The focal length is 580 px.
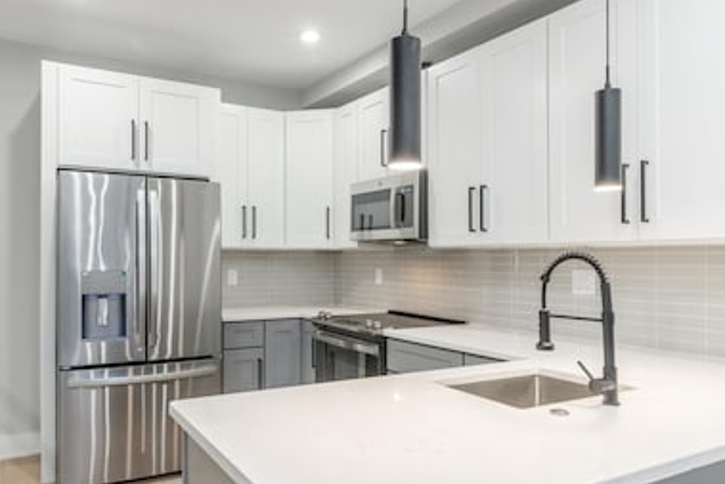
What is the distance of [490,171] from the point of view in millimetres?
2925

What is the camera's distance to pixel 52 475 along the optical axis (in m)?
3.13

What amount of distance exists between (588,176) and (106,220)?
7.92 feet

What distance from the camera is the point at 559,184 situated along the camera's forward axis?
2.57 meters

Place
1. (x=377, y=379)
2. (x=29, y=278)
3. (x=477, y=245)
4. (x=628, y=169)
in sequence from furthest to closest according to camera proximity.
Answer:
(x=29, y=278), (x=477, y=245), (x=628, y=169), (x=377, y=379)

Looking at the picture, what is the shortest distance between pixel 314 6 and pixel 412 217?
1.27 metres

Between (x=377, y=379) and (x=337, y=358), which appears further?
(x=337, y=358)

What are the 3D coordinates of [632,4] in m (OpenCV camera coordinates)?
(1.02, -0.90, 2.29)

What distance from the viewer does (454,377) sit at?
1903 mm

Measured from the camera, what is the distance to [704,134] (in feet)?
6.84

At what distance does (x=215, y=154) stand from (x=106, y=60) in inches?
42.0

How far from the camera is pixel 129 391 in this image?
315 cm

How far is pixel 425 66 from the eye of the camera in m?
3.51

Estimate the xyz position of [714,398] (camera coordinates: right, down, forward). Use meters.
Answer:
(0.98, 0.44, 1.68)

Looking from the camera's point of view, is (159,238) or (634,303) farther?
(159,238)

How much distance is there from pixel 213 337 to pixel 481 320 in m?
1.60

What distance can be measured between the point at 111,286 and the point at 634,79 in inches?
105

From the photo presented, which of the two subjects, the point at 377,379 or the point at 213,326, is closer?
the point at 377,379

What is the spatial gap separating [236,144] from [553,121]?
223 cm

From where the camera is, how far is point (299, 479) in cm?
104

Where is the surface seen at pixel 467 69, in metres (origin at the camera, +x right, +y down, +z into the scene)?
(0.53, -0.88, 3.05)

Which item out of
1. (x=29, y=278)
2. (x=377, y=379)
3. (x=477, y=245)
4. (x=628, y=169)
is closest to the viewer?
(x=377, y=379)

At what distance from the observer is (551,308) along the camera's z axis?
3064 mm
